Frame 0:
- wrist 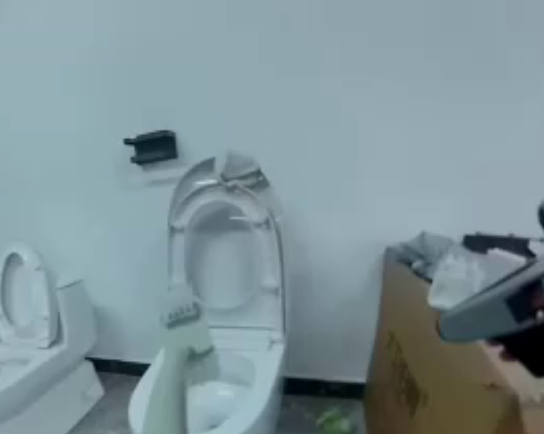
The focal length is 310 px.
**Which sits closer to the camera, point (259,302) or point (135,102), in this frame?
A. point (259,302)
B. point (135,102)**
A. point (259,302)

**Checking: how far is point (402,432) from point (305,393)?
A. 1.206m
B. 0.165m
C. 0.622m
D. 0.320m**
C. 0.622m

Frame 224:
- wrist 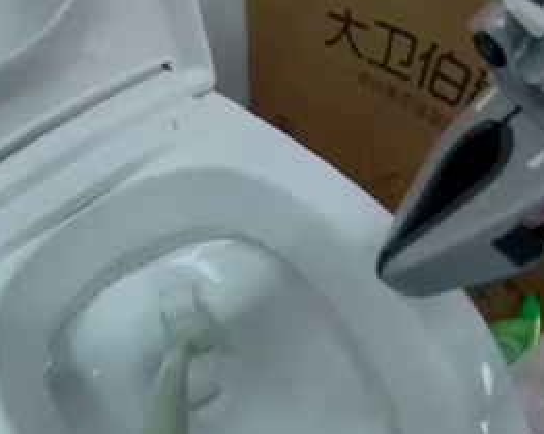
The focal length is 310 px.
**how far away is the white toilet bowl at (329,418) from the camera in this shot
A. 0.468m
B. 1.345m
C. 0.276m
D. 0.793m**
C. 0.276m

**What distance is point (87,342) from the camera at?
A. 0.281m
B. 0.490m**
A. 0.281m

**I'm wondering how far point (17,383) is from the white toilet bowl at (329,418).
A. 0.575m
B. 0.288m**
B. 0.288m

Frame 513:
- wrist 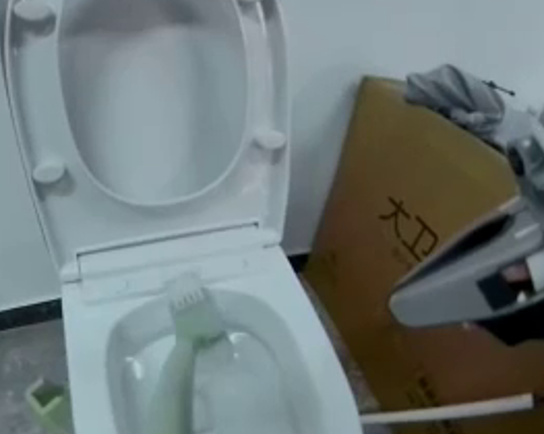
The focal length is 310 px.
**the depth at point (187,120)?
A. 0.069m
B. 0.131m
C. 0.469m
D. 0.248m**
C. 0.469m

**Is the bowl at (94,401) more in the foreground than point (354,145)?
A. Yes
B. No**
A. Yes

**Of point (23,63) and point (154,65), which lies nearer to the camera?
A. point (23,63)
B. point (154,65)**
A. point (23,63)

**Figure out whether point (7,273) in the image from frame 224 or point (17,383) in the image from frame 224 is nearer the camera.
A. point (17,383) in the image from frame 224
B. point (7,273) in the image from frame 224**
A. point (17,383) in the image from frame 224

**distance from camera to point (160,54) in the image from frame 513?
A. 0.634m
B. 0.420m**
B. 0.420m

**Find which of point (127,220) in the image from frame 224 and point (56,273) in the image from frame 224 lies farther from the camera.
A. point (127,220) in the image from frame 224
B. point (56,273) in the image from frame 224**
A. point (127,220) in the image from frame 224

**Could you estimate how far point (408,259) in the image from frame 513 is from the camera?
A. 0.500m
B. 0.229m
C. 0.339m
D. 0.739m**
D. 0.739m

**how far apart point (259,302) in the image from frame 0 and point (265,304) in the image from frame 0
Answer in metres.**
0.019m

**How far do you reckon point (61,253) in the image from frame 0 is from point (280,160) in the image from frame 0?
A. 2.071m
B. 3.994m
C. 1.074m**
C. 1.074m

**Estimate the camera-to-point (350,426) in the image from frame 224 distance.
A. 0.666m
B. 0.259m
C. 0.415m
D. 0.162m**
B. 0.259m

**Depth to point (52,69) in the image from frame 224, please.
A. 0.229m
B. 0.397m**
A. 0.229m

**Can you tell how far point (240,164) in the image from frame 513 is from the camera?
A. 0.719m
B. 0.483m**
B. 0.483m

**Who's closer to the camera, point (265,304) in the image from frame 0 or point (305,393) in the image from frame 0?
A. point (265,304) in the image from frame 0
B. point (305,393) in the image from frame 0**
A. point (265,304) in the image from frame 0

